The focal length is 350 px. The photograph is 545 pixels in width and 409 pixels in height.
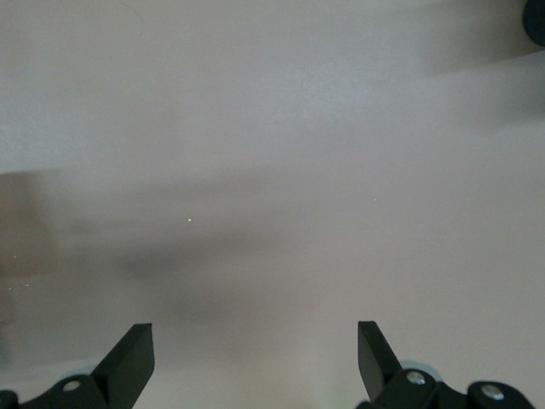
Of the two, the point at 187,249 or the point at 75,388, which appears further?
the point at 187,249

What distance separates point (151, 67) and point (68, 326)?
18.72 inches

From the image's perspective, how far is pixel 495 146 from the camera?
1.811ft

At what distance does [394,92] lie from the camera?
21.14 inches

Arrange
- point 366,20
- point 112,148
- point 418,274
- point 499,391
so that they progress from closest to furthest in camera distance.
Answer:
point 499,391 → point 366,20 → point 112,148 → point 418,274

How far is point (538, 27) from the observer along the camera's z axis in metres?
0.50

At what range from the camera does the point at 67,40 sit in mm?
528

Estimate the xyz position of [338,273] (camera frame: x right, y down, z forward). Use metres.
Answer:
(0.114, 0.120, 0.601)

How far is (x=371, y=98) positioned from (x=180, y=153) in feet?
1.04

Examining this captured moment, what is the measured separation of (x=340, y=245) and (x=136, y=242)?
0.35 m

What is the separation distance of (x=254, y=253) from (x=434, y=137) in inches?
13.83

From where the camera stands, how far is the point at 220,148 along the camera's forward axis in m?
0.56

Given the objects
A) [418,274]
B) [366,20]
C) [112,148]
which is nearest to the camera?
[366,20]

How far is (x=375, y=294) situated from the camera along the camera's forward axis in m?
0.61

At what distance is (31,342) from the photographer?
635 millimetres

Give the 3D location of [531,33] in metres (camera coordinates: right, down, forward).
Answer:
(0.390, -0.257, 0.509)

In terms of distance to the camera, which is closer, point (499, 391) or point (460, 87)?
point (499, 391)

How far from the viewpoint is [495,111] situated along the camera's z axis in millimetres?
540

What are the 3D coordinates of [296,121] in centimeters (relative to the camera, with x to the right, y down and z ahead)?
(3.8, -13.1, 54.9)

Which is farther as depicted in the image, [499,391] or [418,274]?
[418,274]

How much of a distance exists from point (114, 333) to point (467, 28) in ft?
2.54

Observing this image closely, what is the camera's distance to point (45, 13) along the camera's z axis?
521mm

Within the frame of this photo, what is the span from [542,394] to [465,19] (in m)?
0.69
